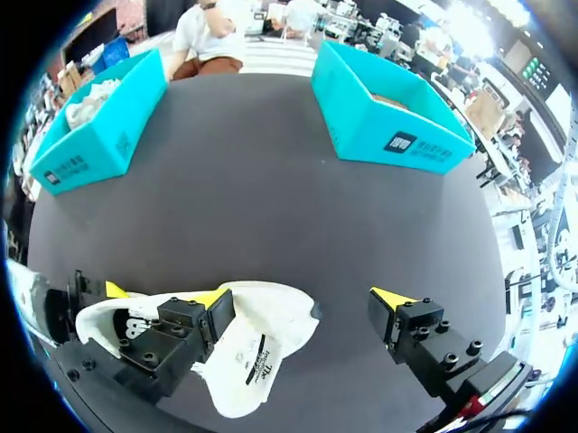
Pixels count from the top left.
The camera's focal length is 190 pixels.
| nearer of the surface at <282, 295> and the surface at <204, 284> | The surface at <282, 295>. |
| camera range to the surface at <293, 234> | 26.8 cm. |
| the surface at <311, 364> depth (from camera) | 20.8 cm. |
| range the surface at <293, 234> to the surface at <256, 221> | 5.5 cm. |
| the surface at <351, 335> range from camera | 23.4 cm. |
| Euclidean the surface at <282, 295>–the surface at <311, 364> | 12.7 cm. |
